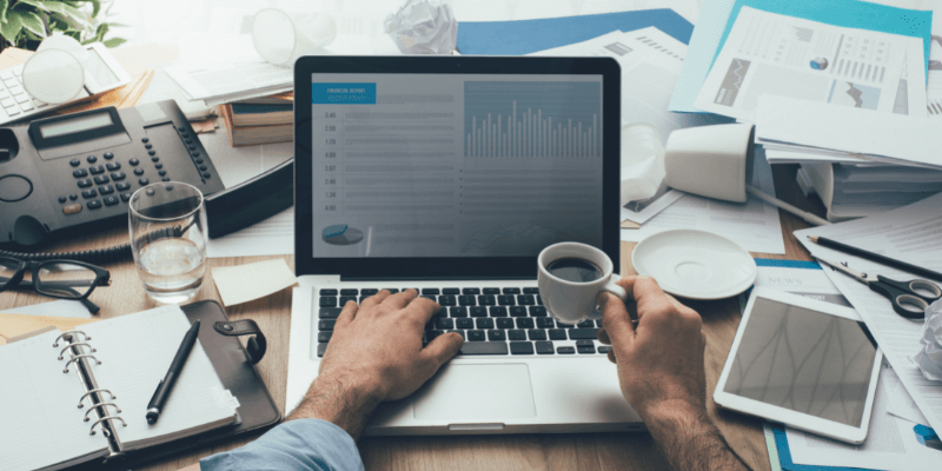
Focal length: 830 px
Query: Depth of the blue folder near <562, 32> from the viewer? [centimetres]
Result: 121.5 cm
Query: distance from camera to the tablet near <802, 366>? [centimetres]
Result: 70.5 cm
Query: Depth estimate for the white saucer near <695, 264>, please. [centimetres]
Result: 82.3 cm
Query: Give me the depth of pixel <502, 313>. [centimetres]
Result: 75.3 cm
